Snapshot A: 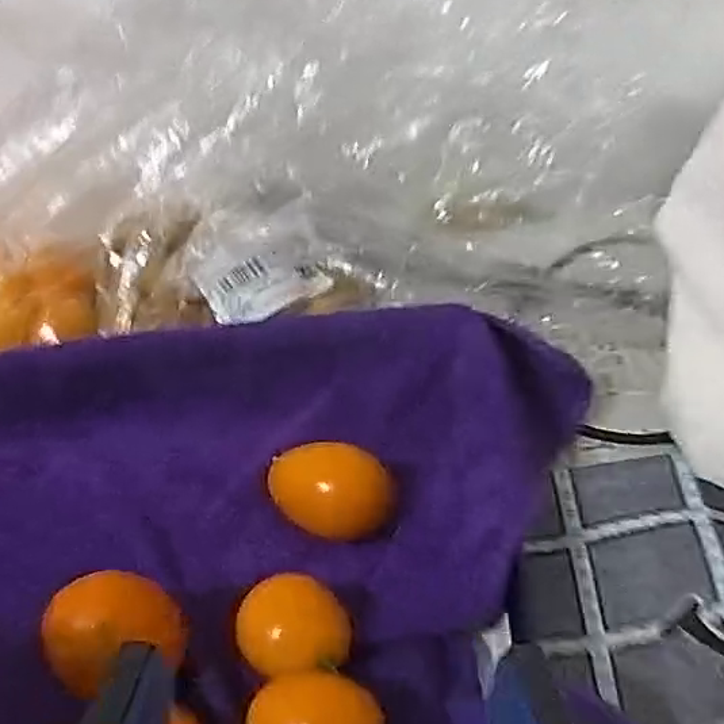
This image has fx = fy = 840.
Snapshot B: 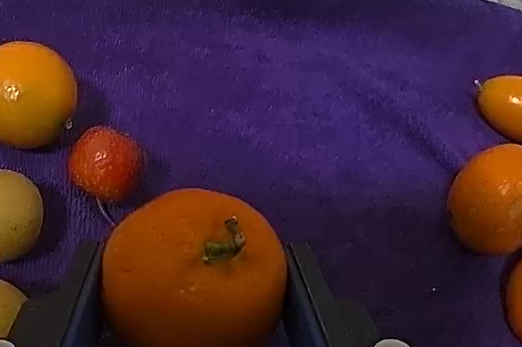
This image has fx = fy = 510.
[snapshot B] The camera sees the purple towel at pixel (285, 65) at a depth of 22.2cm.
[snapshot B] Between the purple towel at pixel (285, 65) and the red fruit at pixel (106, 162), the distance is 11.1cm.
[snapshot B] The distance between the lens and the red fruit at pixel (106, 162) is 14.0cm.
